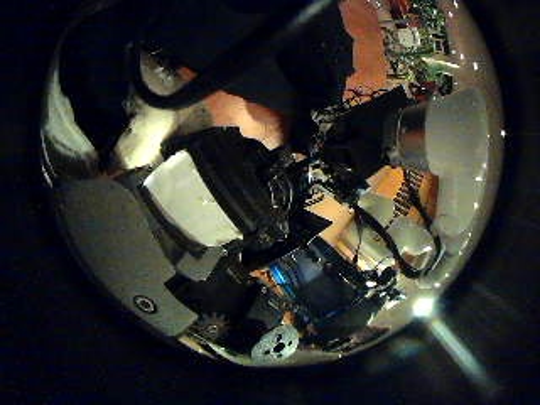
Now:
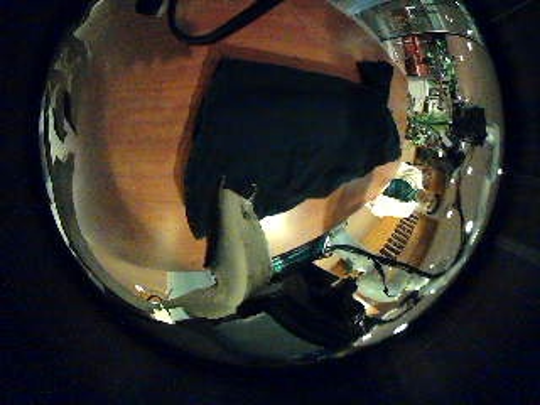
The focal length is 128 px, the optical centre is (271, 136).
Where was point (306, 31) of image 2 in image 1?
out of view
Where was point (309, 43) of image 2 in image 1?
out of view
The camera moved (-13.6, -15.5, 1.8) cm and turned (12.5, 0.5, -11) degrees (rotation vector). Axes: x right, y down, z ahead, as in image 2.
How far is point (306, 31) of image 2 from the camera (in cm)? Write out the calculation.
Same point in image 1: out of view, so can't triangulate
Depth by eye ≈ 17.2 cm
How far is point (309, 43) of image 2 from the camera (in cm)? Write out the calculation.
Same point in image 1: out of view, so can't triangulate
Depth by eye ≈ 17.8 cm
